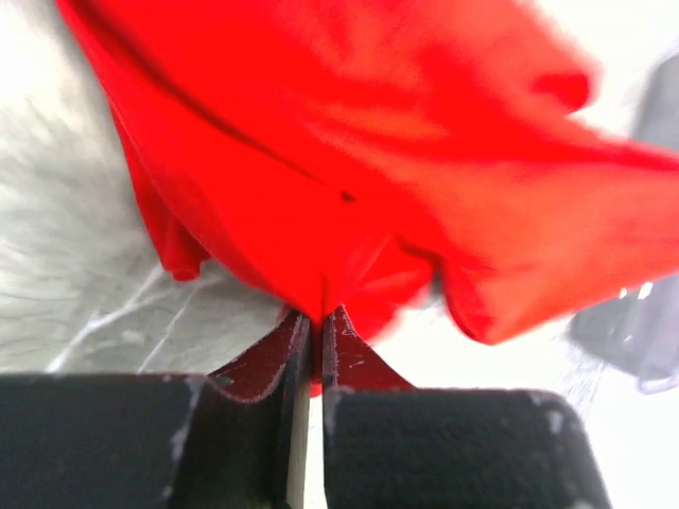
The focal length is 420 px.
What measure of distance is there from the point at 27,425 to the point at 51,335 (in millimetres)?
145

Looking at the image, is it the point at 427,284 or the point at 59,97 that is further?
the point at 427,284

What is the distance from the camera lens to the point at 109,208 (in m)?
0.15

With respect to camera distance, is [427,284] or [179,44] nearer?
[179,44]

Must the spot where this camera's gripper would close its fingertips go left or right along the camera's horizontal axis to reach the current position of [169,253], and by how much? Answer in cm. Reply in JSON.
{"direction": "left", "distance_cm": 6.2}

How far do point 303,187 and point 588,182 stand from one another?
149 mm

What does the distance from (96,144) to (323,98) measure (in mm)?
93

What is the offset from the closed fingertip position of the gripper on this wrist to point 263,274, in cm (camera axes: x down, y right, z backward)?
(-1.1, -2.2, -0.6)

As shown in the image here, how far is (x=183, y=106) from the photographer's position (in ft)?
0.52

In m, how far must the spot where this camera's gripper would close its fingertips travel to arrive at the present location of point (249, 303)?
0.07

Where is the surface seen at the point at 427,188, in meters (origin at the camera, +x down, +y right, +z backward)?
(-0.033, 0.042, -0.197)

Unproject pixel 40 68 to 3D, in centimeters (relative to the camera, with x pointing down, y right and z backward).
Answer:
(-6.1, -9.5, -13.2)

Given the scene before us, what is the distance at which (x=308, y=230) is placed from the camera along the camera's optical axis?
7.01 inches

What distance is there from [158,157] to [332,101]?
0.08 meters

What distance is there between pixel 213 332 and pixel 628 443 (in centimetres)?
74.8

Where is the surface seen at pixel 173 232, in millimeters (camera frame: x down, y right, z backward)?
(-10, -65, -163)

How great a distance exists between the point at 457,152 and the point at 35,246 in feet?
0.60

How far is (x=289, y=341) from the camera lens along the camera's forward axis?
0.327 ft

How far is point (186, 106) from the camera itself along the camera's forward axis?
0.16 metres

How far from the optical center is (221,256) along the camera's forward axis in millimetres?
160

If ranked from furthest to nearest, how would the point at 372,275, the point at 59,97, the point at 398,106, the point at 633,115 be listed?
the point at 633,115 > the point at 372,275 > the point at 398,106 > the point at 59,97

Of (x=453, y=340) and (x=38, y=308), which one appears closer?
(x=38, y=308)

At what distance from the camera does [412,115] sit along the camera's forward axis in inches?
7.94

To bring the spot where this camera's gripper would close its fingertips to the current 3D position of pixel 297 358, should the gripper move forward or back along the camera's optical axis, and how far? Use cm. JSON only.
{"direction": "back", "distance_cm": 5.8}

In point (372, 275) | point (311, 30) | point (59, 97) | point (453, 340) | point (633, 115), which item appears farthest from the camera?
point (633, 115)

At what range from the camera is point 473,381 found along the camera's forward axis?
376 mm

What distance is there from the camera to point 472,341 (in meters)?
0.36
